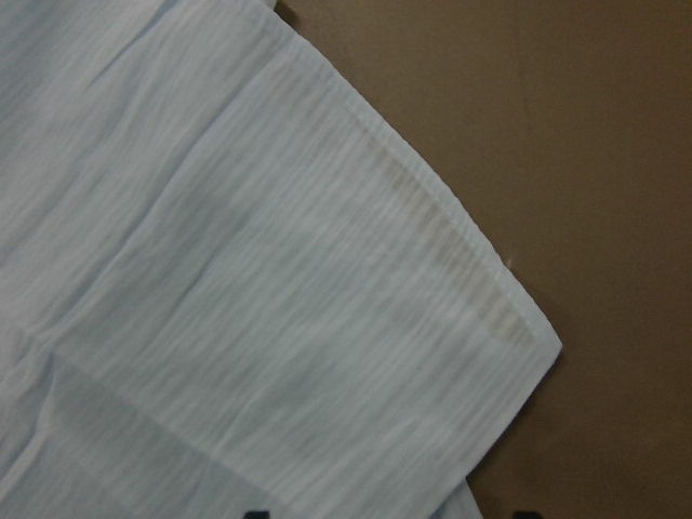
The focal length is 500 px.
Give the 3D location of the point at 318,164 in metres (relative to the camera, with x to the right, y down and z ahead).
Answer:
(-0.011, -0.036, 0.192)

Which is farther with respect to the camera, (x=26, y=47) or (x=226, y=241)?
(x=26, y=47)

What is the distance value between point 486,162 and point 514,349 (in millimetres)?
67

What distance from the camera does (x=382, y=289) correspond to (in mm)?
178

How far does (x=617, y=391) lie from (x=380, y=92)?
13.5cm

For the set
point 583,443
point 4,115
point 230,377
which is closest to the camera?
point 583,443

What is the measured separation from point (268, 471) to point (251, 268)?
0.235 ft

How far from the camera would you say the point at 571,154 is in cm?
17.7

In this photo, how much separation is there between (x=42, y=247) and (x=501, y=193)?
0.182 meters

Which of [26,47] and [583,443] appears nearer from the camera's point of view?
[583,443]

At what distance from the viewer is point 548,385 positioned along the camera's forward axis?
0.164 meters

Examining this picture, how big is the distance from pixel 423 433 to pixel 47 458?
0.139 m

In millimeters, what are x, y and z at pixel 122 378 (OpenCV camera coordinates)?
(-84, 45, 186)

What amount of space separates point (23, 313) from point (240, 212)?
3.78 inches

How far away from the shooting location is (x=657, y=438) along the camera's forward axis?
0.155m

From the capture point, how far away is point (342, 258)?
183 mm

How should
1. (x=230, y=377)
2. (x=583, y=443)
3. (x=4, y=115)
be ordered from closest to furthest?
1. (x=583, y=443)
2. (x=230, y=377)
3. (x=4, y=115)

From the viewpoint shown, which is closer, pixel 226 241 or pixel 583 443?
pixel 583 443

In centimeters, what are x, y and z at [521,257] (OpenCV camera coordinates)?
(6.0, 0.0, 17.3)

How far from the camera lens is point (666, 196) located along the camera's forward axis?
169mm

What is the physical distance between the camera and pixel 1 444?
0.616ft

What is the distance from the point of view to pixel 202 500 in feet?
0.567

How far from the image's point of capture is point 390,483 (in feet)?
0.538
